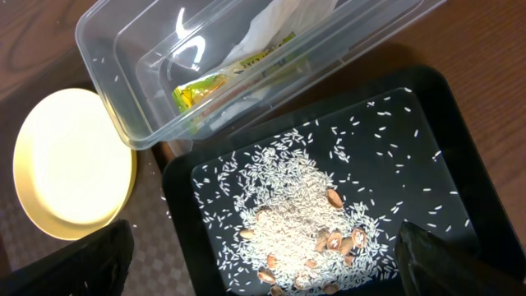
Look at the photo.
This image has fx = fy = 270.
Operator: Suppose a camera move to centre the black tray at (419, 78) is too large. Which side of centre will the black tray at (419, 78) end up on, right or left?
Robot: left
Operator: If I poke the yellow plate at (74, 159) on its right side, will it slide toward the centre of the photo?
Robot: no
